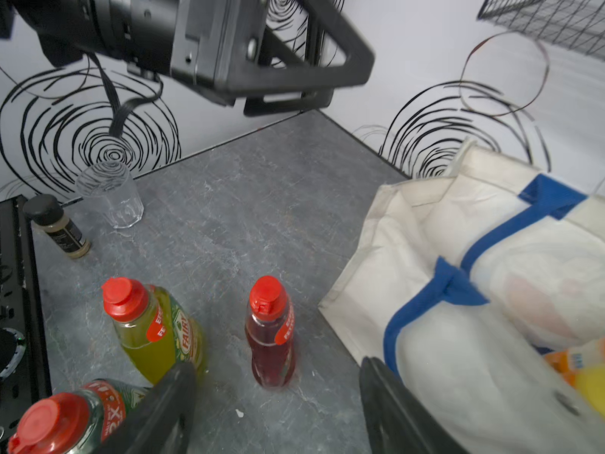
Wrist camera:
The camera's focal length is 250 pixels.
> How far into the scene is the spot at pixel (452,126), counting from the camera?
The camera is 53.6 centimetres from the spot at pixel (452,126).
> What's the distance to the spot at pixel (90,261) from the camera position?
39.9 centimetres or so.
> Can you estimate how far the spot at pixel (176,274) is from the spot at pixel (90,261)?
Somewhere around 15.2 centimetres.
